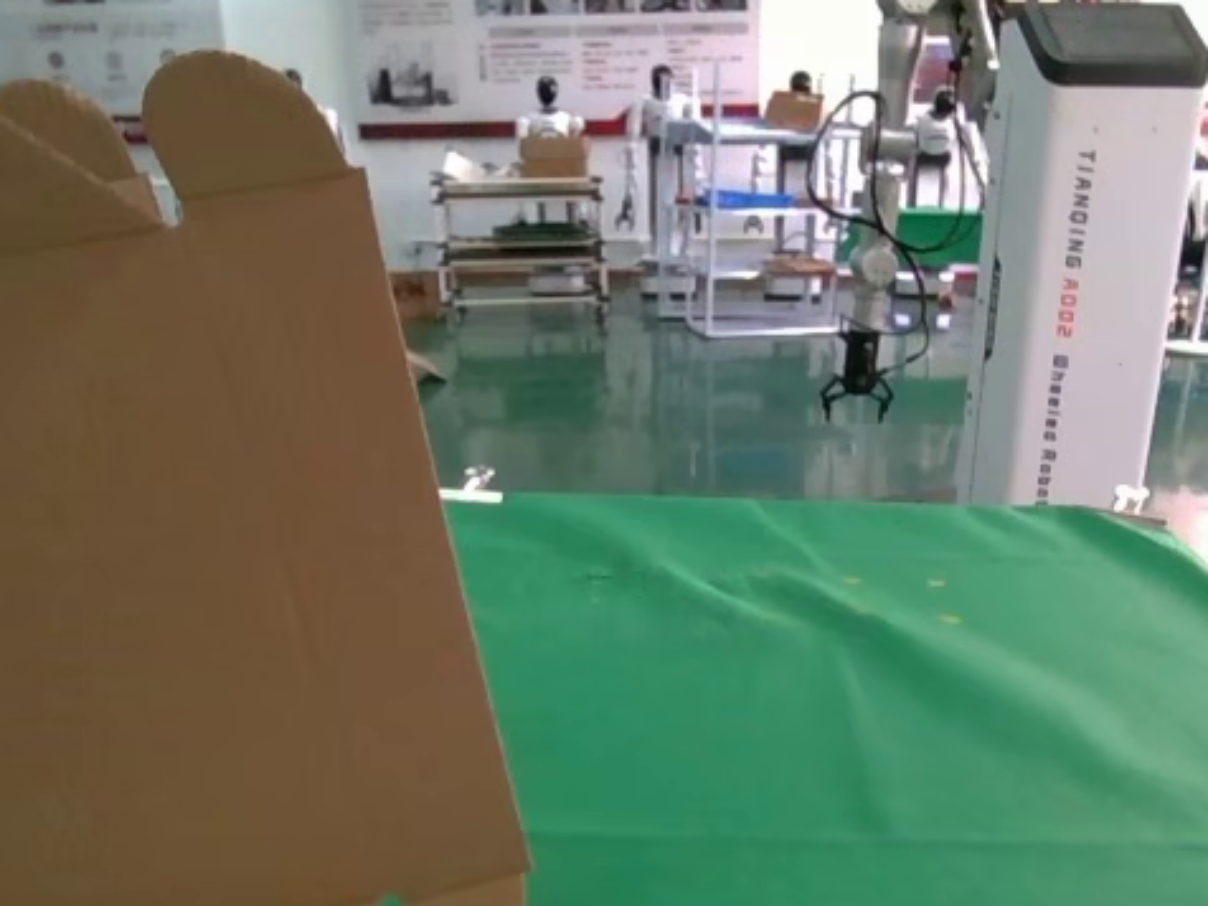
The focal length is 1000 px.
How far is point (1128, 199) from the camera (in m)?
1.681
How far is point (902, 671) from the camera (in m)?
0.589
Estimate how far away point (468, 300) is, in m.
5.259
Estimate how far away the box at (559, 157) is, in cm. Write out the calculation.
Physical size: about 32.7 cm
Endpoints: (521, 157), (590, 157)
Apparent size = 590 - 521 = 69 px
Depth = focal length * physical size / apparent size = 1000 * 32.7 / 69 = 473.9 cm
